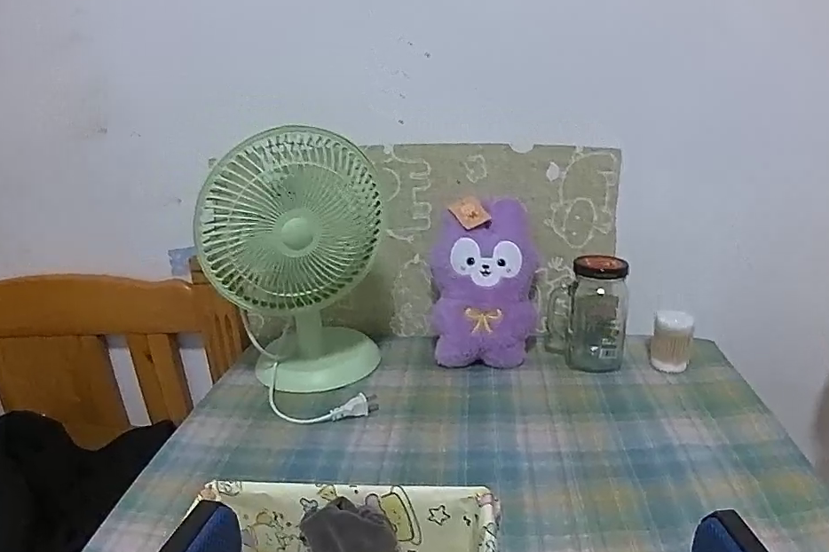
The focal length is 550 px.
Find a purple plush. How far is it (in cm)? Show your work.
Location: (484, 316)
Opposite edges: (484, 224), (484, 362)
Apparent span = 362 - 224 = 138 px
Physical span ~ 18.2 cm
Distance from the camera = focal length * physical span / apparent span = 550 * 18.2 / 138 = 72.5 cm
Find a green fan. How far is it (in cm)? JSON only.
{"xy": [291, 208], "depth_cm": 54.6}
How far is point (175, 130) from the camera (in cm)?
69.3
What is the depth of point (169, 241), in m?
0.762
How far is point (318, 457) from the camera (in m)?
0.542
